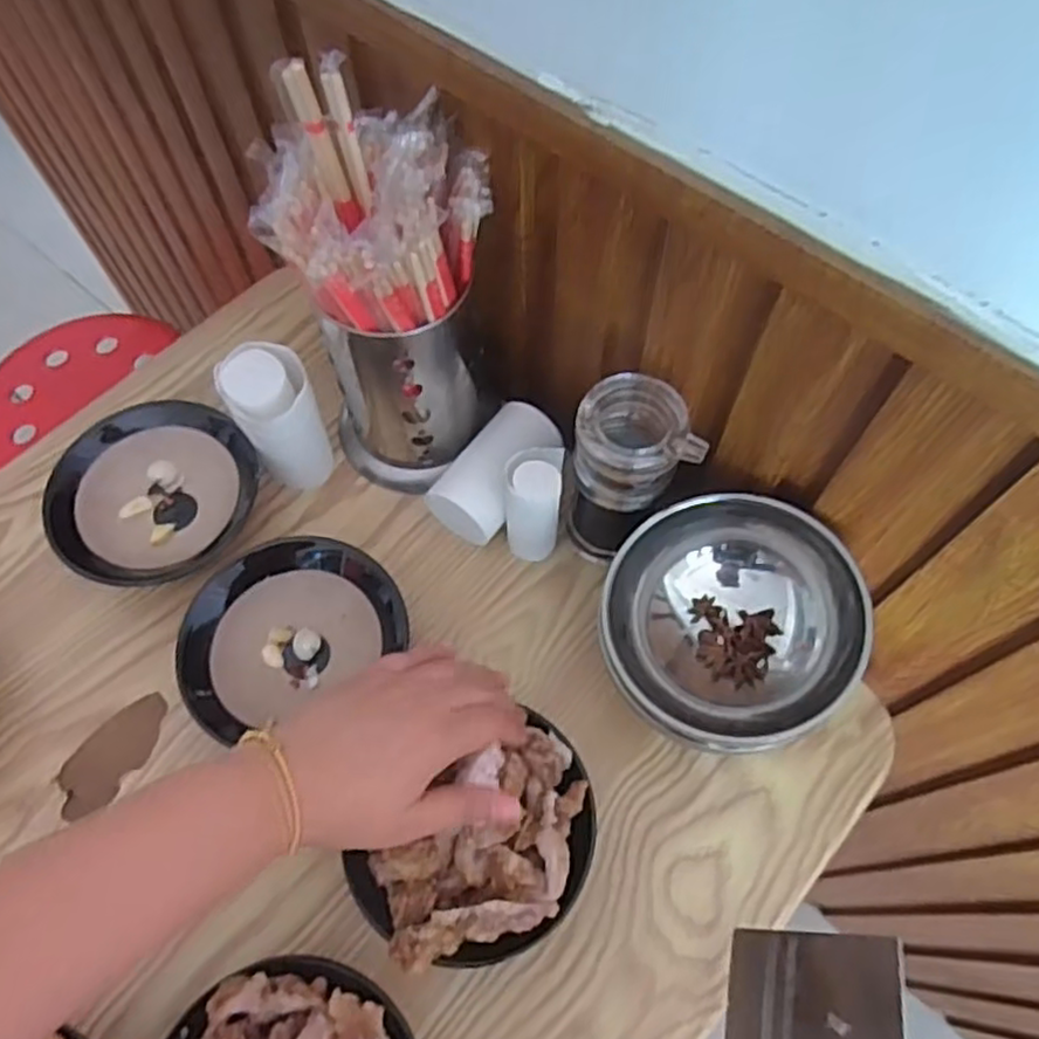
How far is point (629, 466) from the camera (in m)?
0.46
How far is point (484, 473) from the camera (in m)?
0.54
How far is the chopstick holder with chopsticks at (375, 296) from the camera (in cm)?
48.9
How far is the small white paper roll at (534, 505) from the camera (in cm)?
52.5
